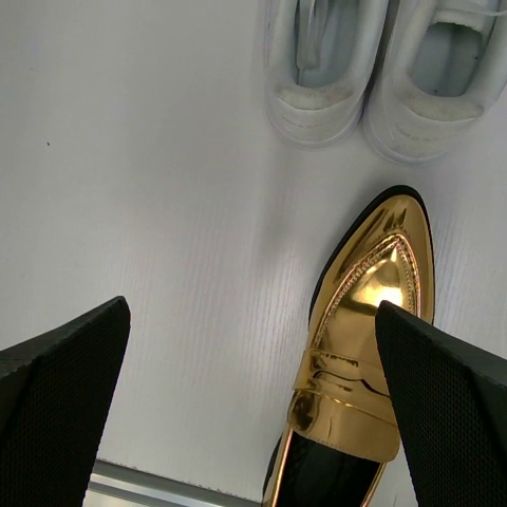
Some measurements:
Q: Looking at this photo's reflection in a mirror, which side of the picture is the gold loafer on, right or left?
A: left
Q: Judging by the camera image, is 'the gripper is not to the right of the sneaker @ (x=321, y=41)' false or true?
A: true
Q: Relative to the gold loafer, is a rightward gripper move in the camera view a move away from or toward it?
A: toward
